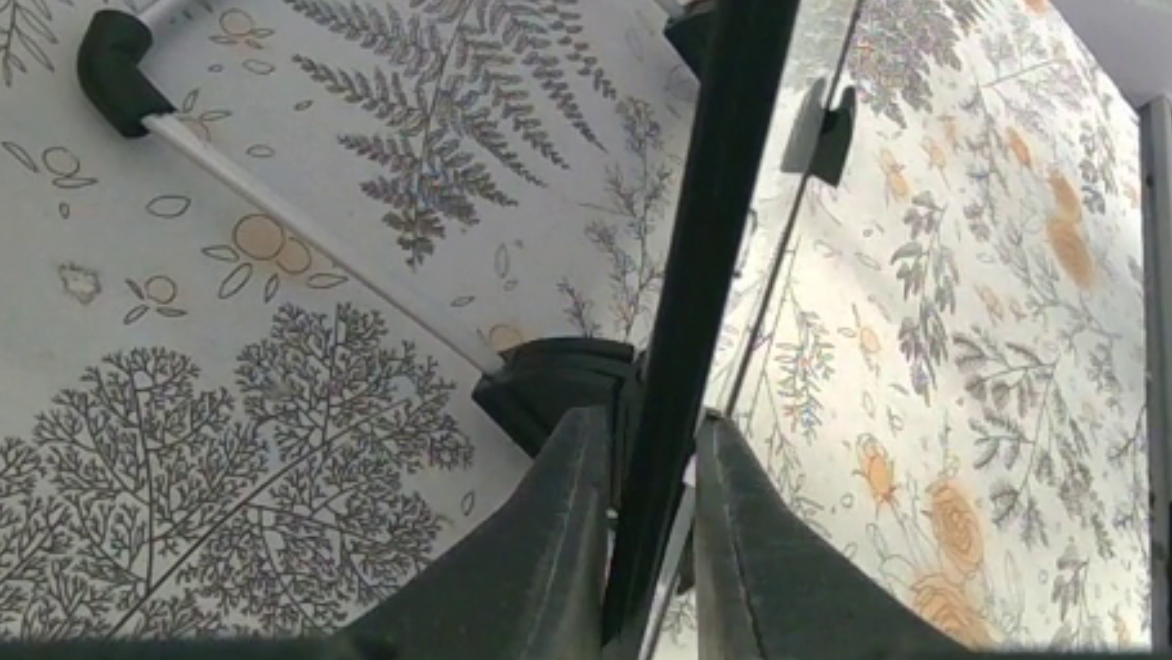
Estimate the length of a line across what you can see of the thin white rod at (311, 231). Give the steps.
Actual size ≈ 8.5 cm
Edge pixels: (154, 116), (495, 366)
Size in the image = √((495 − 154)² + (366 − 116)²) = 423 px
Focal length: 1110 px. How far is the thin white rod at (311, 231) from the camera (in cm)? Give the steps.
Depth = focal length × actual size ÷ size in the image = 1110 × 8.5 ÷ 423 = 22.3 cm
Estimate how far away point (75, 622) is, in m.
0.167
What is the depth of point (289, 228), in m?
0.218
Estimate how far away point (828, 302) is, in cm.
35.5
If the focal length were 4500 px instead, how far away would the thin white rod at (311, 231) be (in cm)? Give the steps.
Depth = focal length × actual size ÷ size in the image = 4500 × 8.5 ÷ 423 = 90.4 cm
